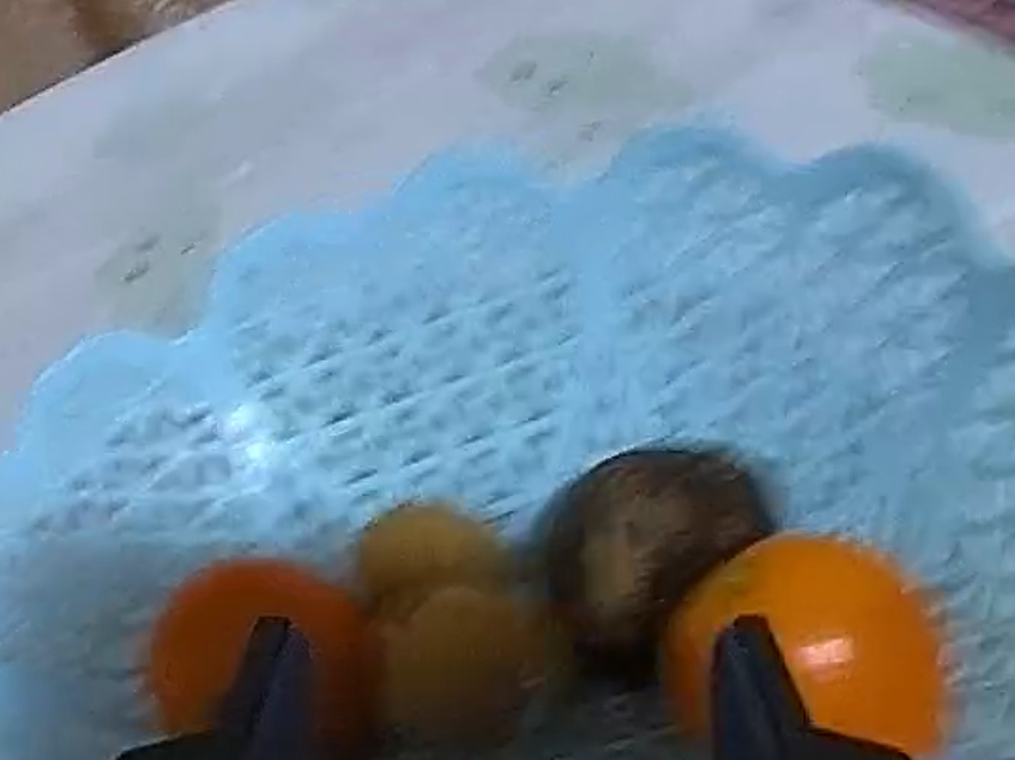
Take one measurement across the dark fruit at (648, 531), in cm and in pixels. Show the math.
Actual size ≈ 3.8 cm
Opposite edges: (560, 632), (723, 447)
Size in pixels = √((723 - 560)² + (632 - 447)²) = 247 px
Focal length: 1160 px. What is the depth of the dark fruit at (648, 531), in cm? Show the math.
Depth = focal length × actual size / size in pixels = 1160 × 3.8 / 247 = 17.8 cm
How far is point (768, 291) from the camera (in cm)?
19.2
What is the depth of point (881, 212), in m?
0.18
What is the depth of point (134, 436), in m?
0.21
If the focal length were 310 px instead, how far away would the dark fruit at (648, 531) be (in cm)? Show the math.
Depth = focal length × actual size / size in pixels = 310 × 3.8 / 247 = 4.8 cm
